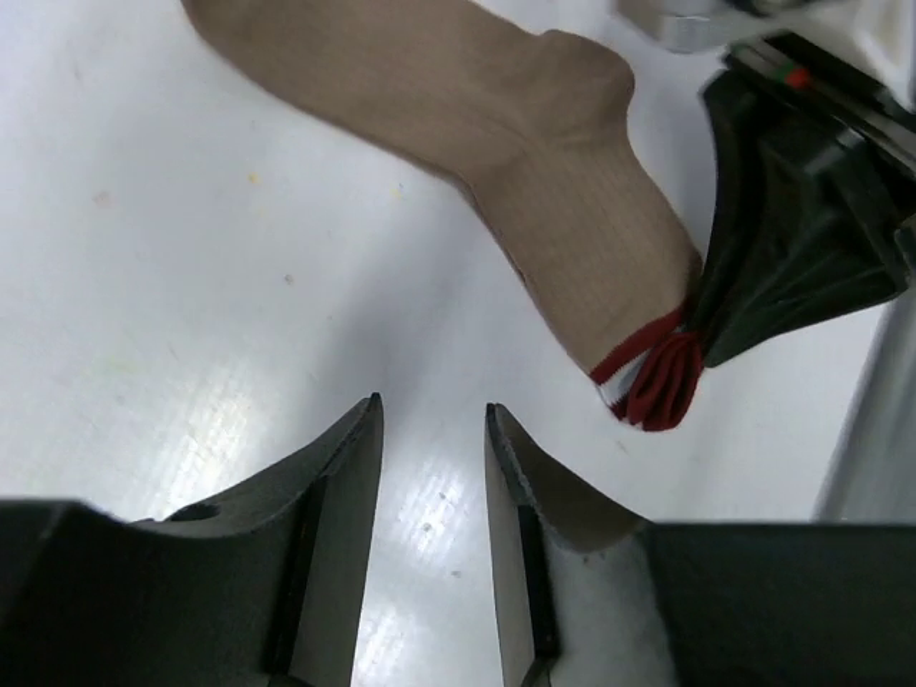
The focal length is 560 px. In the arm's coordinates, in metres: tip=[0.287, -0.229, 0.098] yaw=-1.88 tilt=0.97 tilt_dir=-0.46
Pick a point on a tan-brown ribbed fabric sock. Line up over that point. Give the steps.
Tan-brown ribbed fabric sock: pixel (517, 113)
Where the gripper would land: (399, 403)
Gap right in the image ≈ 0.050 m
Gap up in the image ≈ 0.129 m
Image right, in the arm's axes = (cos(yaw), sin(yaw)) = (cos(-1.88), sin(-1.88)) = (-0.304, -0.953)
Image up, in the arm's axes = (-sin(yaw), cos(yaw)) = (0.953, -0.304)
Move = gap right × image right + gap up × image up = 0.050 × (-0.304, -0.953) + 0.129 × (0.953, -0.304) = (0.108, -0.087) m
New position = tip + move = (0.287, -0.229) + (0.108, -0.087) = (0.395, -0.316) m
Length of the move = √(0.108² + (-0.087)²) = 0.139 m
Lined up before moving (within 0.02 m)? 0.139 ≥ 0.02, so no
